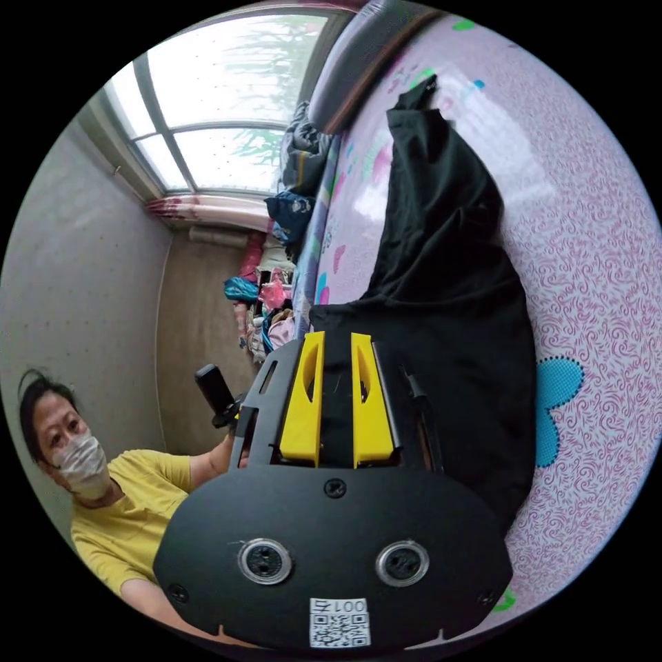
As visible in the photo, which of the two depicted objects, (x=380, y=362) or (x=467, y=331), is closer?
(x=380, y=362)

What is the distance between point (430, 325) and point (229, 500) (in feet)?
0.726

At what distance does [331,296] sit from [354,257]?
17.3cm

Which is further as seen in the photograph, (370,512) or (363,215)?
(363,215)

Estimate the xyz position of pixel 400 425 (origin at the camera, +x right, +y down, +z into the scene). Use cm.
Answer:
(2.5, 3.2, 6.7)

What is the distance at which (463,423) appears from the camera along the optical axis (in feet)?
0.459

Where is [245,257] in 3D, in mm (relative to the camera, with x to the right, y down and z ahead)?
(-1144, -1059, 2243)

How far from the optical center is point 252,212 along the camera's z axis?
1.677 meters

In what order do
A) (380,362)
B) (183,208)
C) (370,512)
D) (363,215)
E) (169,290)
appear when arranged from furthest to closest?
(169,290) → (183,208) → (363,215) → (380,362) → (370,512)

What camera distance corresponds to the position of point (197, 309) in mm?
2368

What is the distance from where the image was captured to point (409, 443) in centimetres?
6.1

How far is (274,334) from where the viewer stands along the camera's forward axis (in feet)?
3.750

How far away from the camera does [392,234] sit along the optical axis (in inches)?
11.91

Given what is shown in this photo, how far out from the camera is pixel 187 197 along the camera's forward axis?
1441mm

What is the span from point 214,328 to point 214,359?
17.66 inches

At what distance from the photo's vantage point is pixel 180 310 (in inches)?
90.14

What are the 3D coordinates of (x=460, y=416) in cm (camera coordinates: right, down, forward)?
(11.4, 7.0, 14.4)

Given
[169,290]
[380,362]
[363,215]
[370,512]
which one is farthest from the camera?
[169,290]

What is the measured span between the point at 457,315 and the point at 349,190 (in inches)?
24.50

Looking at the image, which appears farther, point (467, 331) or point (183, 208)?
point (183, 208)

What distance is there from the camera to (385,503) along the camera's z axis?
40 mm

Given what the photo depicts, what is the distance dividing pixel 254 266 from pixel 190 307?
1169mm

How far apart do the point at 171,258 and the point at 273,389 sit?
3.399 m
